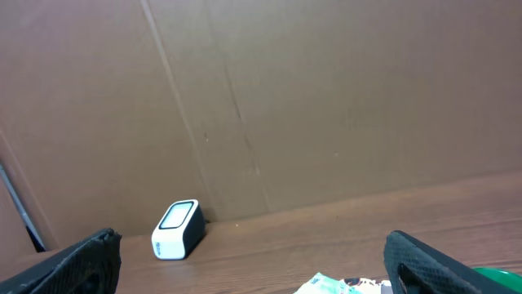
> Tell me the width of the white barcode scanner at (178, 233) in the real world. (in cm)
~10.3 cm.
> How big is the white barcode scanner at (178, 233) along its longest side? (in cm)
~14.7 cm.
